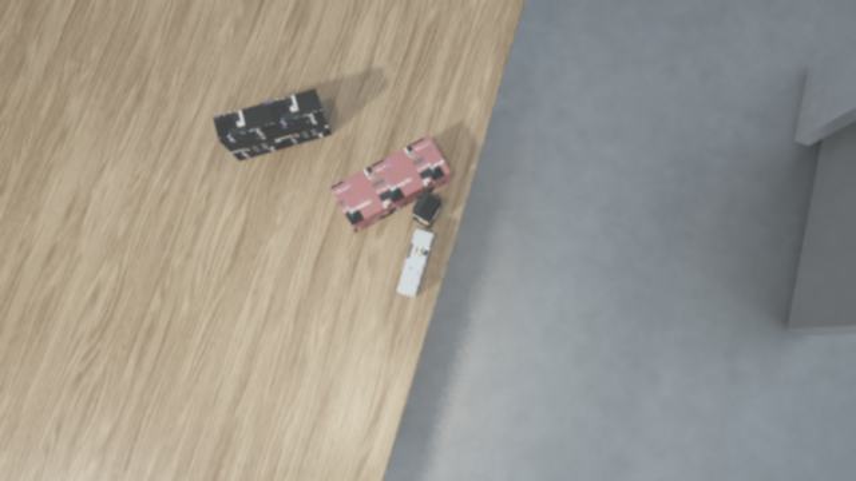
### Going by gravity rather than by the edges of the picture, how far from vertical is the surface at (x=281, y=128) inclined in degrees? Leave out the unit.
1

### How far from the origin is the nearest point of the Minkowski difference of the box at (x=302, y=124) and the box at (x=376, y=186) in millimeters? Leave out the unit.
79

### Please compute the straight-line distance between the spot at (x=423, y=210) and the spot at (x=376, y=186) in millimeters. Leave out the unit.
69

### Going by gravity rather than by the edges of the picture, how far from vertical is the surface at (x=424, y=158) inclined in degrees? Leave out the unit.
90

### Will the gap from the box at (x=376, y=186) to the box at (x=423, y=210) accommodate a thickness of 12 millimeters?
no

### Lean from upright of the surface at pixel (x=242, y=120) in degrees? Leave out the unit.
90

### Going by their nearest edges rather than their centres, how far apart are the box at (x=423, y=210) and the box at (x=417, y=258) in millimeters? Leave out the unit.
11

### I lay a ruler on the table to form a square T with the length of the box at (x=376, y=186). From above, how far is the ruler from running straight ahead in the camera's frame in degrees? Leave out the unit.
30

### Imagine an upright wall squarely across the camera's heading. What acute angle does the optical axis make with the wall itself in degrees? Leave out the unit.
10

